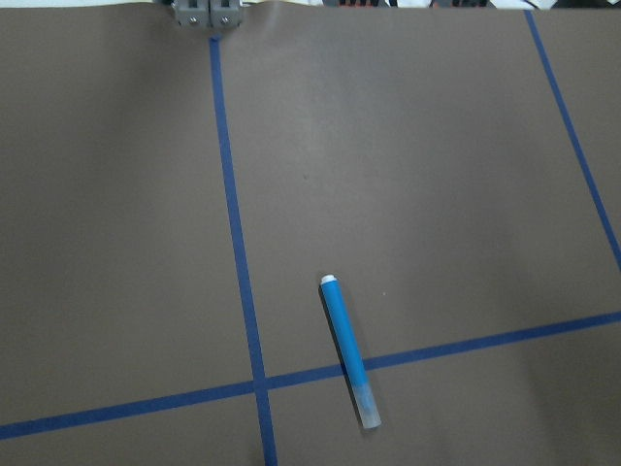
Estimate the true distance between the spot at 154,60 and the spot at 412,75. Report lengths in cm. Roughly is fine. 28 centimeters
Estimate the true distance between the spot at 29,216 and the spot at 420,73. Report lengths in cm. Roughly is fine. 42 centimeters
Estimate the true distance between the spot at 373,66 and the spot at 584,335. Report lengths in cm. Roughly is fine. 36 centimeters
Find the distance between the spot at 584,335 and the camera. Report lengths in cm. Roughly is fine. 44 centimeters
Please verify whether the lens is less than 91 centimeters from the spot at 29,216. yes
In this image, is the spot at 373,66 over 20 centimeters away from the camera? yes
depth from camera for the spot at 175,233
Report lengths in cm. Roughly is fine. 41 centimeters
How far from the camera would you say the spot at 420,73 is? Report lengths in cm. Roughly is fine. 51 centimeters
